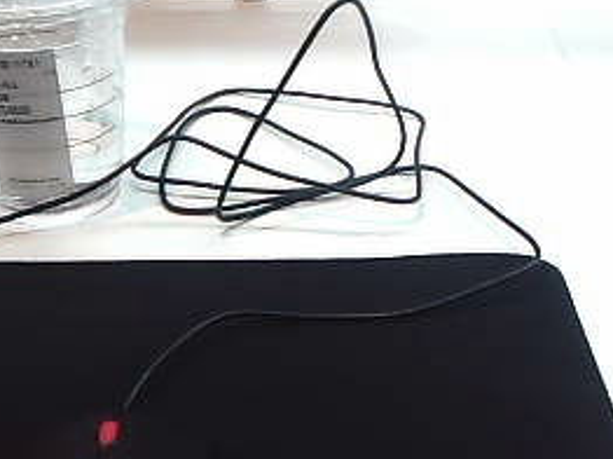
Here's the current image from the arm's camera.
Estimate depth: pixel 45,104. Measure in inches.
The camera is 17.2 in from pixel 45,104.
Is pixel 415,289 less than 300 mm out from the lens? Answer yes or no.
no
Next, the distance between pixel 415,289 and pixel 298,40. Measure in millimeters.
They're about 285 mm apart.
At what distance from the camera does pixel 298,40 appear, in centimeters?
Around 66.1 cm.
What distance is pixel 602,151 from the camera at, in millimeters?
The depth is 531 mm.
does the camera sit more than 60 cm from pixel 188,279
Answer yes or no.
no
